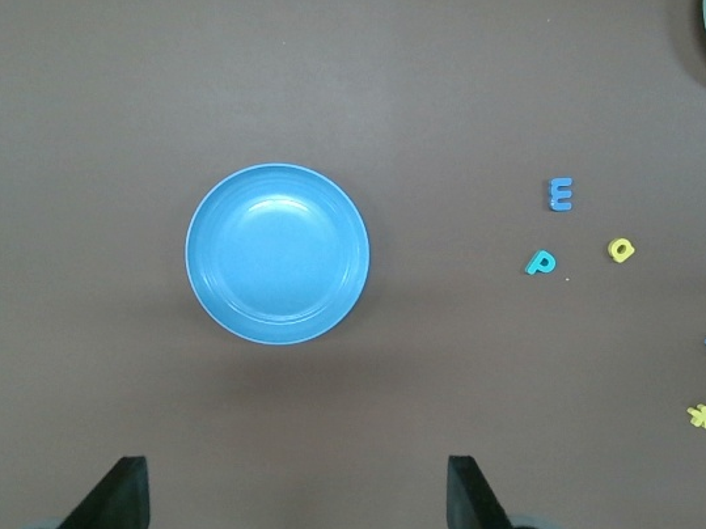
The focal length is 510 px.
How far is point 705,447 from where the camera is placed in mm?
661

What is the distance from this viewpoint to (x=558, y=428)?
0.638 meters

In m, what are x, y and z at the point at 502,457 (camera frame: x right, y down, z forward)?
(0.187, 0.242, 0.637)

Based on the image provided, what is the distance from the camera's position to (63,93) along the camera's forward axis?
20.49 inches

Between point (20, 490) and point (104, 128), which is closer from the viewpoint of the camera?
point (104, 128)

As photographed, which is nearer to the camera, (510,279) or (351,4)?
(351,4)

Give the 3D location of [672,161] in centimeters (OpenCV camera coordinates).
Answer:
(36.6, -11.8, 59.7)

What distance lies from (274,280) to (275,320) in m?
0.045

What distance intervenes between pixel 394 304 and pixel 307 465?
22.7 cm

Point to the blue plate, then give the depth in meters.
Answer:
(278, 253), 0.565 meters

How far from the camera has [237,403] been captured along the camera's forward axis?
1.943 ft

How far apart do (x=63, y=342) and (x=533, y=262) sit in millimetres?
547

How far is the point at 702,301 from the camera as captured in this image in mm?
629

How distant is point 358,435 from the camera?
613 mm

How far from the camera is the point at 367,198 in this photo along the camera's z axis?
1.867 feet

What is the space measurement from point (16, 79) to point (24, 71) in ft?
0.039

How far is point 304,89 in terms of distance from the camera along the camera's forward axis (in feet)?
1.785

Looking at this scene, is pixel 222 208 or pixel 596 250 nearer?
pixel 222 208
